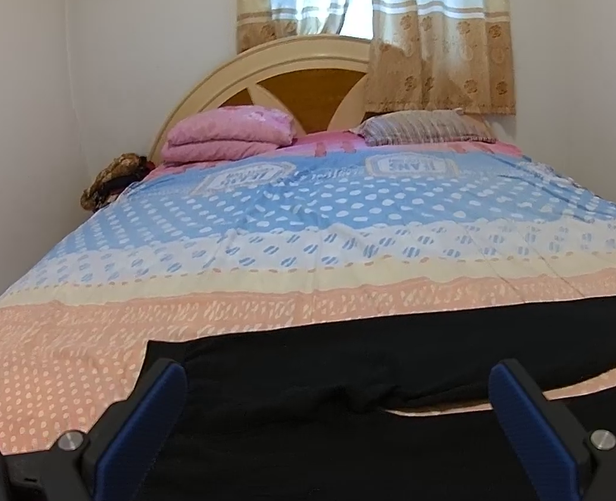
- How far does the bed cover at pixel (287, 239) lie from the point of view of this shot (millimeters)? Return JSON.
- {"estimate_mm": 713}
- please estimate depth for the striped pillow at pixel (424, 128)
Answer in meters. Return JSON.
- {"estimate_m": 1.550}
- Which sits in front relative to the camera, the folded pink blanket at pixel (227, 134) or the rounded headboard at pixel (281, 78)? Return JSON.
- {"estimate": "folded pink blanket"}
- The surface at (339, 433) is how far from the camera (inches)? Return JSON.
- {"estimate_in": 11.3}
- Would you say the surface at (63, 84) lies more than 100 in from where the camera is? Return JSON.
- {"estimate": false}
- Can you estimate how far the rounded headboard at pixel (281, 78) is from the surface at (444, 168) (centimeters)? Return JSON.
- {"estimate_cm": 109.3}
